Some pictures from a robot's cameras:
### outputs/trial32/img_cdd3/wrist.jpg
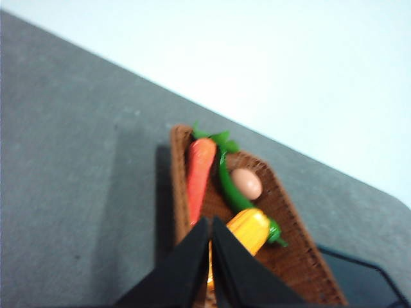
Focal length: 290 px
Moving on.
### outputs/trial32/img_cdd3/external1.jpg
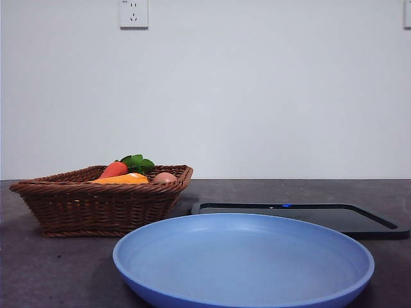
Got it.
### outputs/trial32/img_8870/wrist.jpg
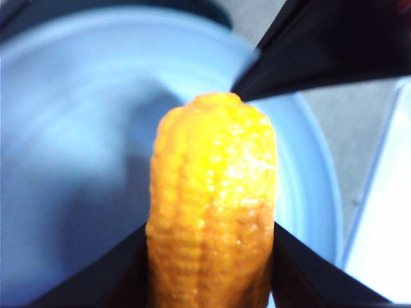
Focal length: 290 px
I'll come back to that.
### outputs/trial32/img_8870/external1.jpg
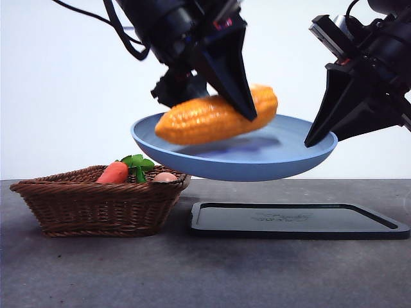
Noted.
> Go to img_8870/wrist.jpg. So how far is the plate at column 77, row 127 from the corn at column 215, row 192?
Looks like 4.3 inches.
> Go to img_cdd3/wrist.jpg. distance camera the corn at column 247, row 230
It's roughly 13.1 inches from the lens.
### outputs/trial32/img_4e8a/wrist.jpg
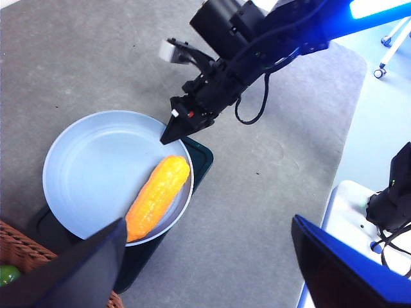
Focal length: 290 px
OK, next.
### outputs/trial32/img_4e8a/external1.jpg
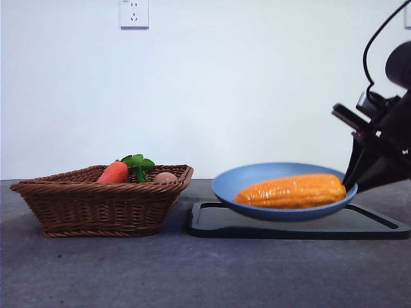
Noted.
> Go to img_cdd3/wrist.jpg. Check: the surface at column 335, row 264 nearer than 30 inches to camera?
Yes.
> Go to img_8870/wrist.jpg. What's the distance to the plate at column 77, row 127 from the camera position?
It's roughly 6.2 inches from the lens.
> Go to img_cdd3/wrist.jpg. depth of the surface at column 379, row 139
It's about 37.1 inches away.
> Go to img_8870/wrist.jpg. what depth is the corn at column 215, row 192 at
Roughly 3.2 inches.
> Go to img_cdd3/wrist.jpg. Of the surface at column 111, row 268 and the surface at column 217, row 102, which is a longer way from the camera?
The surface at column 217, row 102 is farther.
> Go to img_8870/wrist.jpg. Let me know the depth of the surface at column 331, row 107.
Around 12.8 inches.
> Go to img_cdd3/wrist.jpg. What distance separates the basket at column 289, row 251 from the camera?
15.1 inches.
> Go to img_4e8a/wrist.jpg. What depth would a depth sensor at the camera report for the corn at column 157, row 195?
Somewhere near 16.3 inches.
